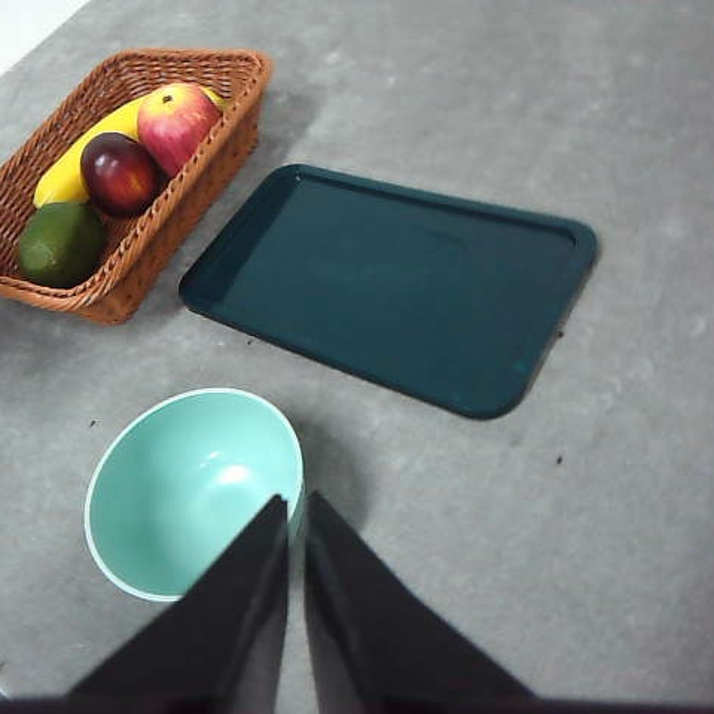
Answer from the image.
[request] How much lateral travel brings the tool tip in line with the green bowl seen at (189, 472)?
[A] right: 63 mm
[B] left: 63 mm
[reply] B
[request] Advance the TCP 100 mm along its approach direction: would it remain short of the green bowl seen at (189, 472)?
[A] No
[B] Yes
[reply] B
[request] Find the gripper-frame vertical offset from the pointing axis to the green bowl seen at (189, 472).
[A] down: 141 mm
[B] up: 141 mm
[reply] A
